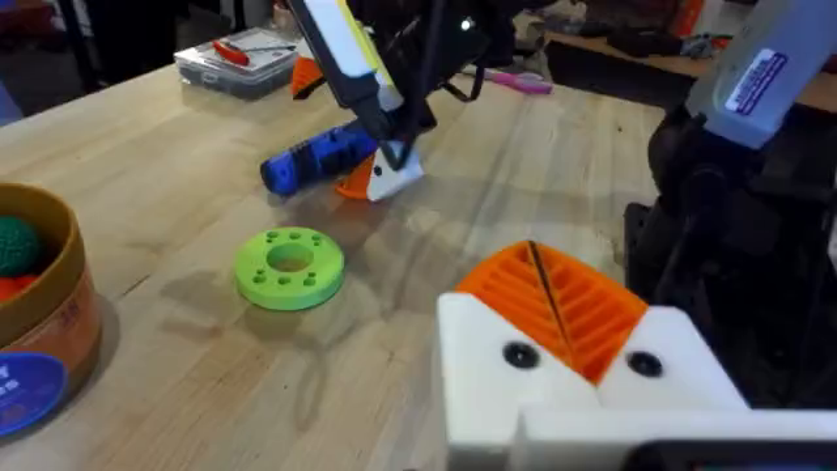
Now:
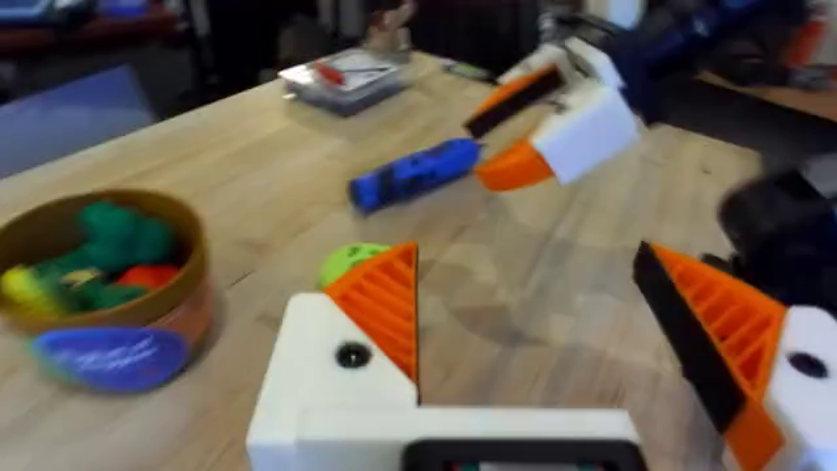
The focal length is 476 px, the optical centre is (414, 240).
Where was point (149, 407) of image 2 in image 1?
[22, 453]
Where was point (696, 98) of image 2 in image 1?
[601, 71]
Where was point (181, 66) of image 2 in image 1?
[64, 70]
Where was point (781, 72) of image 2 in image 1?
[673, 42]
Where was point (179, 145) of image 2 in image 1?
[51, 141]
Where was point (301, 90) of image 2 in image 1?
[200, 73]
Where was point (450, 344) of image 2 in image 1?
[391, 327]
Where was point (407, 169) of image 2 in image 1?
[326, 146]
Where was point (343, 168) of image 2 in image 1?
[253, 152]
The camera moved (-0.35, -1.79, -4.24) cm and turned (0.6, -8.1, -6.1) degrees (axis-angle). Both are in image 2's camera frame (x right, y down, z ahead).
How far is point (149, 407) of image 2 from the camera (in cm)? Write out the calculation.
In image 1: (22, 453)
Lens distortion: small
Corrected for the turn = (22, 453) rotated by (-0.6, 8.1, 6.1) degrees = (105, 402)
Disparity in x = 105 − 149 = -44 px
Pixels from centre = 105 − 414 = -309 px
Depth = (focal length × move right − pixels from centre × move ahead) ÷ disparity = (476 × (-0.35) − (-309) × (-4.24)) ÷ (-44) = (-166.6 − 1310.16) ÷ (-44) = -1476.76 ÷ (-44) = 33.6 cm
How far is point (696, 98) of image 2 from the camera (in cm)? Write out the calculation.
In image 1: (601, 71)
Lens distortion: small
Corrected for the turn = (601, 71) rotated by (-0.6, 8.1, 6.1) degrees = (701, 91)
Disparity in y = 91 − 98 = -7 px, too small to triangulate
Depth ≈ 180.8 cm
